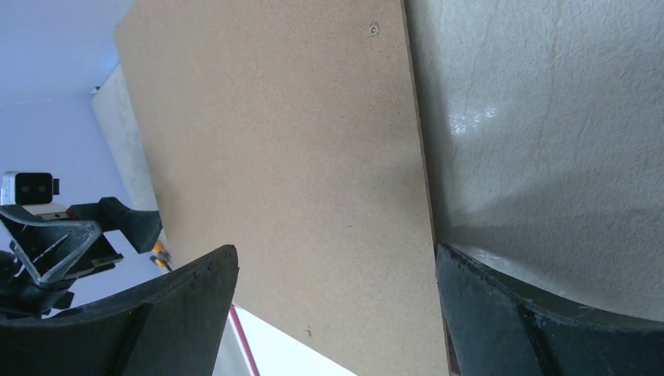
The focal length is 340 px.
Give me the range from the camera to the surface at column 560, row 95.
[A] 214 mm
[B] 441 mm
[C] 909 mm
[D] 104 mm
[D] 104 mm

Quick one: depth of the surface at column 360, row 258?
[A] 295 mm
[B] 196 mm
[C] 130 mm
[B] 196 mm

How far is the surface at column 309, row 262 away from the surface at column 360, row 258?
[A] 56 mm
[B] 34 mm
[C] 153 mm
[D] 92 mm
[A] 56 mm

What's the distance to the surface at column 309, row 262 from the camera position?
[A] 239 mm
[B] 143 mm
[A] 239 mm

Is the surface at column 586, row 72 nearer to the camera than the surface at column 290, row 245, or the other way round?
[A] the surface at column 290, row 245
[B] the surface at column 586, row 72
[B] the surface at column 586, row 72

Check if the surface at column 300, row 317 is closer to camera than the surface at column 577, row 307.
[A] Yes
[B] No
[B] No

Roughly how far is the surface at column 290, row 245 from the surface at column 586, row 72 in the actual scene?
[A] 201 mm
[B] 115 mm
[A] 201 mm

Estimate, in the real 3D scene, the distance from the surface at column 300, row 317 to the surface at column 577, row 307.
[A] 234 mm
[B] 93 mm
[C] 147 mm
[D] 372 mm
[A] 234 mm

